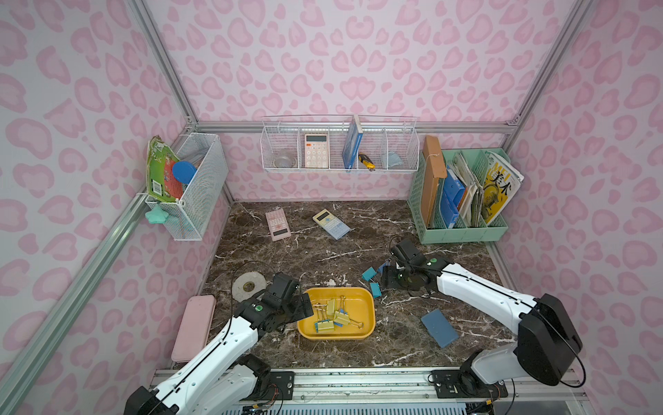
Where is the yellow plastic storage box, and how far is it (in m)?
(336, 316), 0.843 m
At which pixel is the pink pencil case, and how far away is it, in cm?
(196, 321), 85.9 cm
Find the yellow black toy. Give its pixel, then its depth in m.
(367, 162), 0.950 m
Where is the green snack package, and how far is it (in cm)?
(162, 185), 71.0 cm
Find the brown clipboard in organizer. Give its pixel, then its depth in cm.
(434, 167), 85.6 cm
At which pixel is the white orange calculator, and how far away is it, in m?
(316, 145), 0.955 m
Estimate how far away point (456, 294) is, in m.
0.56
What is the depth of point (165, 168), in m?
0.74
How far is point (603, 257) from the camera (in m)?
0.69
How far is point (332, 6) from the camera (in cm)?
72.5
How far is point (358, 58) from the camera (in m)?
0.82
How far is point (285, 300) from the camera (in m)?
0.64
